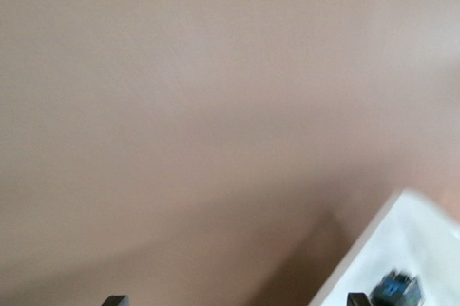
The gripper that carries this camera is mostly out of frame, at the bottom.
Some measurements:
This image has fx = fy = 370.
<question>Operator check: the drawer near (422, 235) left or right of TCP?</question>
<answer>Right.</answer>
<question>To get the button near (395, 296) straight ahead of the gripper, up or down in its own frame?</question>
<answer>Down.</answer>
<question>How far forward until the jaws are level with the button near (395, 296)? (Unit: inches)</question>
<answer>Around 8.7 in.</answer>
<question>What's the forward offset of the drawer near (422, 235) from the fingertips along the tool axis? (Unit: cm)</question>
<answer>Around 25.7 cm.</answer>
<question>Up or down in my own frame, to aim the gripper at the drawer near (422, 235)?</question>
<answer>Down.</answer>
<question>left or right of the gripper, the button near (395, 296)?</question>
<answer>Right.</answer>
